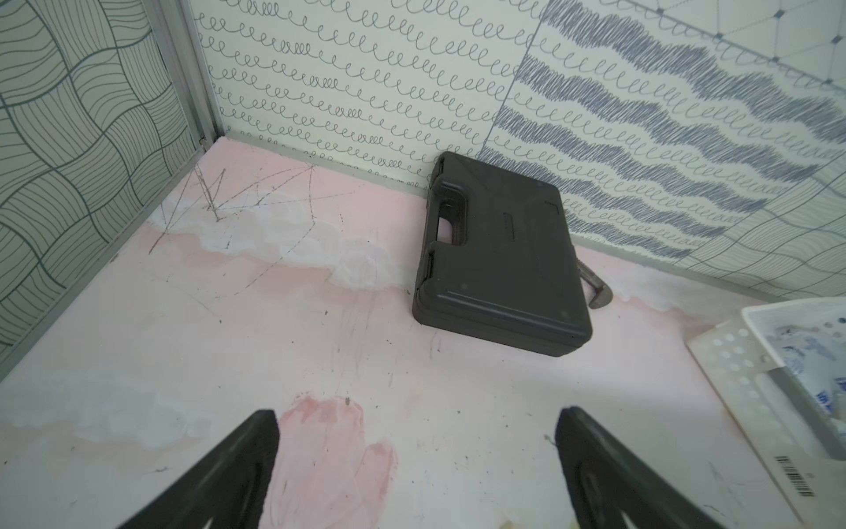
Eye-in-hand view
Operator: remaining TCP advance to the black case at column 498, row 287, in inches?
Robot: 7.8
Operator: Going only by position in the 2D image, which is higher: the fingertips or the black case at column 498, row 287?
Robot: the black case at column 498, row 287
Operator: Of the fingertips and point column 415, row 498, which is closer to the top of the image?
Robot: the fingertips
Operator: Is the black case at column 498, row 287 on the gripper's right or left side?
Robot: right
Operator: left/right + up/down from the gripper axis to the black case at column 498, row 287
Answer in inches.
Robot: right by 3.3, then down by 3.0
